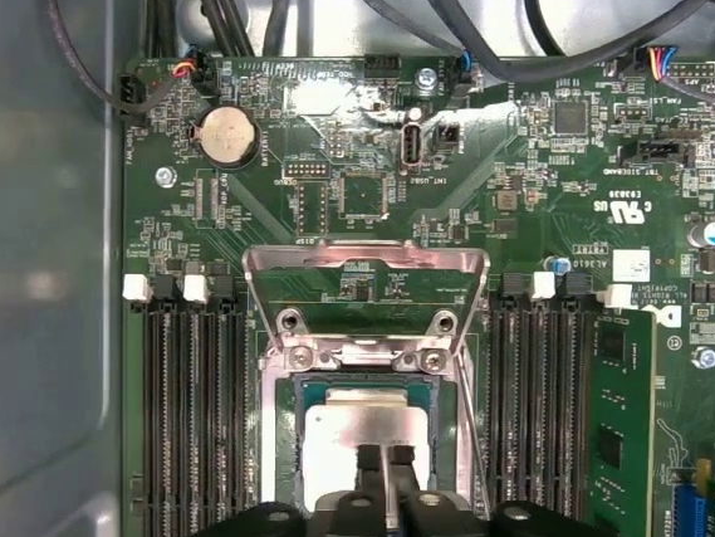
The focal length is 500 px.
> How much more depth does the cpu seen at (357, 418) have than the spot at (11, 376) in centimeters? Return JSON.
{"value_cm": 4.1}
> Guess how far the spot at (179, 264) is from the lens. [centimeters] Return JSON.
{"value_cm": 18.1}
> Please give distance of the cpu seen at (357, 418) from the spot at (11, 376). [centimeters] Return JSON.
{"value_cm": 10.3}
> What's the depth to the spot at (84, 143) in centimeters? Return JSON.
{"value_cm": 16.3}
